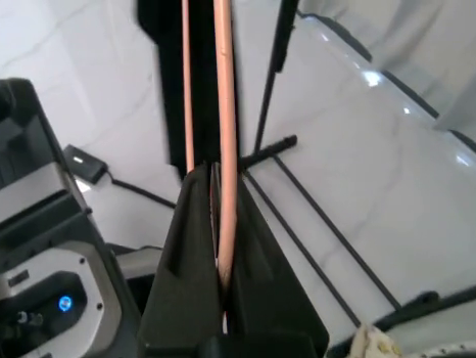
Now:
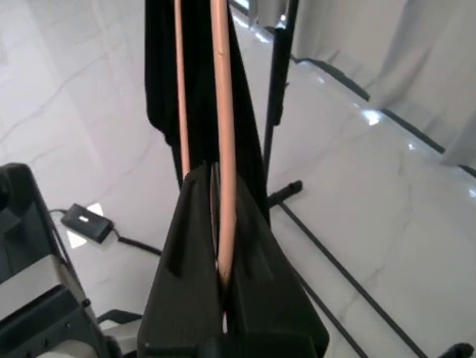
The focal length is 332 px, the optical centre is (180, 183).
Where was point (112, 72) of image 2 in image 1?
[111, 14]
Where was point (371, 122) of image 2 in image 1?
[370, 83]
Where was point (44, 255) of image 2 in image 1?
[48, 162]
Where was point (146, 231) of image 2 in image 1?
[140, 175]
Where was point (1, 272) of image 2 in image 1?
[5, 177]
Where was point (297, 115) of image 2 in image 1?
[298, 71]
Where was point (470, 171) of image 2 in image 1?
[460, 136]
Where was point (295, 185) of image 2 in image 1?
[290, 140]
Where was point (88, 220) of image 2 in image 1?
[82, 161]
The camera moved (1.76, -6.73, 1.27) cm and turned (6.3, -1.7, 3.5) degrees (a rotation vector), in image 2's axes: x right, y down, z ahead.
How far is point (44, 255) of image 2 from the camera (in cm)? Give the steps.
In image 1: (48, 162)
Lens distortion: small
With the camera's turn undone = (48, 162) rotated by (-6.3, 1.7, -3.5) degrees = (59, 206)
Shift in y = 206 - 255 = -49 px
Pixels from centre = 206 - 183 = 23 px
Depth = (focal length * move down - pixels from centre * move ahead) / shift = (332 * (-6.73) - 23 * 1.27) / (-49) = (-2234.36 - 29.21) / (-49) = -2263.57 / (-49) = 46.2 cm
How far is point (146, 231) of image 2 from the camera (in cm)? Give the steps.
In image 1: (140, 175)
Lens distortion: small
With the camera's turn undone = (140, 175) rotated by (-6.3, 1.7, -3.5) degrees = (151, 214)
Shift in y = 214 - 231 = -17 px
Pixels from centre = 214 - 183 = 31 px
Depth = (focal length * move down - pixels from centre * move ahead) / shift = (332 * (-6.73) - 31 * 1.27) / (-17) = (-2234.36 - 39.37) / (-17) = -2273.73 / (-17) = 133.7 cm
